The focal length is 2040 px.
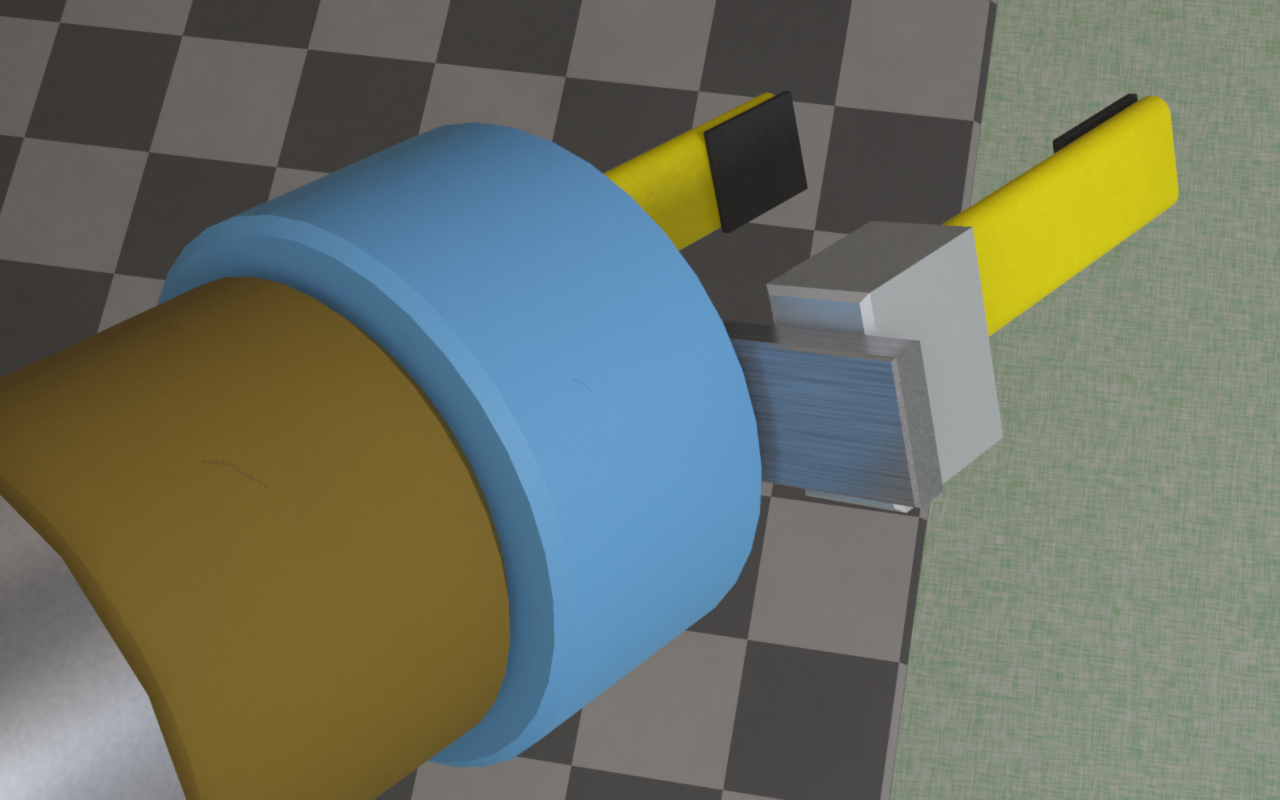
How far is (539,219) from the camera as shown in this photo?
0.246 m

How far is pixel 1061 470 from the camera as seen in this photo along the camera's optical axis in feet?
4.991

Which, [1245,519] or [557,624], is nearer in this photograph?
[557,624]

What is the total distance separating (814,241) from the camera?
2.115 feet

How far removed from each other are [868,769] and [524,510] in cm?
37.4

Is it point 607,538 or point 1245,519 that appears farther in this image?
point 1245,519

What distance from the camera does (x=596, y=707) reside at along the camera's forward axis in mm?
599

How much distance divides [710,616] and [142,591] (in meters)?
0.411

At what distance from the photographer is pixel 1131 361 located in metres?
1.546

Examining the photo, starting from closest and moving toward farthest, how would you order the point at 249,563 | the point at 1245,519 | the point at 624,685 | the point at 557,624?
the point at 249,563, the point at 557,624, the point at 624,685, the point at 1245,519

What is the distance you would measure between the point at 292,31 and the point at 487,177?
0.463 m

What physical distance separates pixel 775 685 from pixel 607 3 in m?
0.239

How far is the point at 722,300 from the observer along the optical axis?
25.23 inches

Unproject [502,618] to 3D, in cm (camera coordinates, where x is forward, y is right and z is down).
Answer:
(23.6, -1.6, 2.5)

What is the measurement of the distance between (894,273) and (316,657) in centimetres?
8.6

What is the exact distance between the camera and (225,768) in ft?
0.680

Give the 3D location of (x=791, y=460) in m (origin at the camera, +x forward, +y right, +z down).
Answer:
(0.257, 0.019, 0.008)

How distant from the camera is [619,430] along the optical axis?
238 millimetres

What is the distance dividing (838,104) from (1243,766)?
3.021 ft

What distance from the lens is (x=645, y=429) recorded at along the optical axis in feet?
0.791

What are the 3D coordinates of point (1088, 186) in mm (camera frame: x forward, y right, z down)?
(304, 67, -32)

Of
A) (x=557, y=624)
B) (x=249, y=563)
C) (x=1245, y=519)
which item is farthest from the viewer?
(x=1245, y=519)
